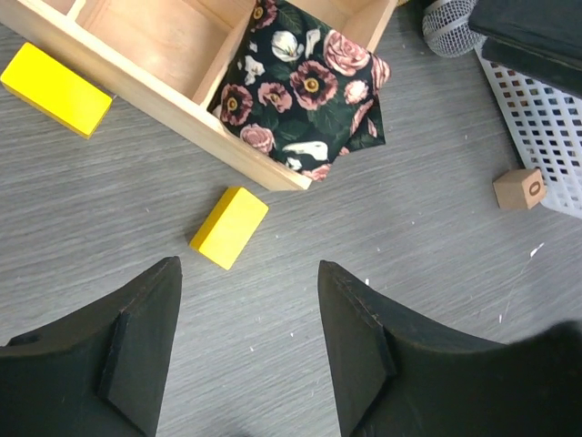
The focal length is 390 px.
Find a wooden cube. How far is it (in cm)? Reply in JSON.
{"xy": [520, 188], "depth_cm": 36.9}
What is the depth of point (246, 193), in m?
0.258
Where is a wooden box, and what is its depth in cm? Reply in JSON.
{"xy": [154, 47], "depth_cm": 24.9}
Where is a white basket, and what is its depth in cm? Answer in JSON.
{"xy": [571, 143], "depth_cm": 33.8}
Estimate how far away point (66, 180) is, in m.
0.236
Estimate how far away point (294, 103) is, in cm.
19.6
